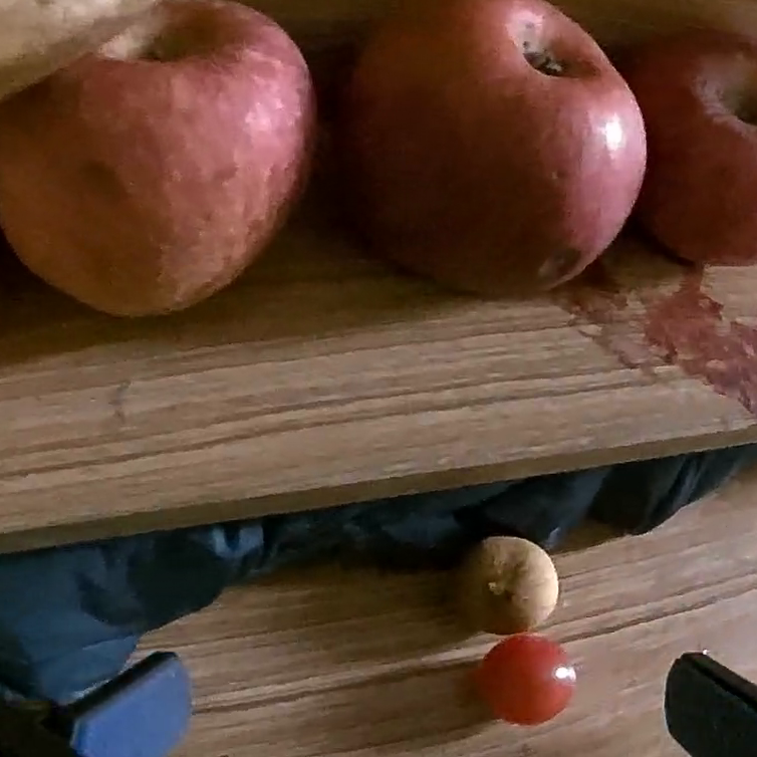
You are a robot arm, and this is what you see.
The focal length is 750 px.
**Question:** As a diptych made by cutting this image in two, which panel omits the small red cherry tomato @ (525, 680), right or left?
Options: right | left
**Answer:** left

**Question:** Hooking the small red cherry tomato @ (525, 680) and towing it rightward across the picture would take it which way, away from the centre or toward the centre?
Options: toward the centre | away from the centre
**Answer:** away from the centre

